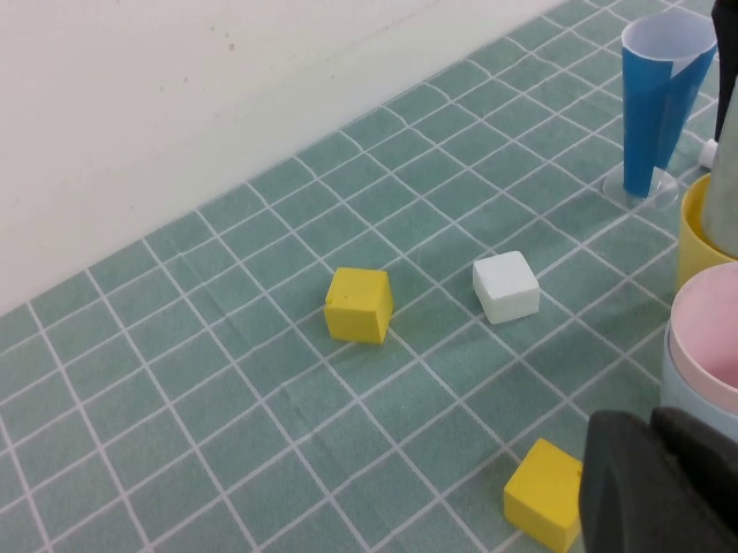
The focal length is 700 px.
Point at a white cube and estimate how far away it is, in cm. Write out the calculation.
Pixel: (505, 285)
Opposite edges: (497, 255), (515, 318)
Apparent size = √((515 - 497)² + (318 - 255)²) = 66 px
True size ≈ 4.3 cm
Distance = focal length · true size / apparent size = 700 · 4.3 / 66 = 45.6 cm
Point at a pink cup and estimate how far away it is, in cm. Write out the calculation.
Pixel: (703, 345)
Opposite edges: (703, 271), (703, 396)
Apparent size = 396 - 271 = 125 px
True size ≈ 6.0 cm
Distance = focal length · true size / apparent size = 700 · 6.0 / 125 = 33.6 cm
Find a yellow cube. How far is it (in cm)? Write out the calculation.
Pixel: (360, 296)
Opposite edges: (355, 340), (363, 269)
Apparent size = √((363 - 355)² + (340 - 269)²) = 71 px
True size ≈ 4.8 cm
Distance = focal length · true size / apparent size = 700 · 4.8 / 71 = 47.3 cm
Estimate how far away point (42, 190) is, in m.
0.519
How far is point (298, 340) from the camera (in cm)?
48.7
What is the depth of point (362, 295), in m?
0.457
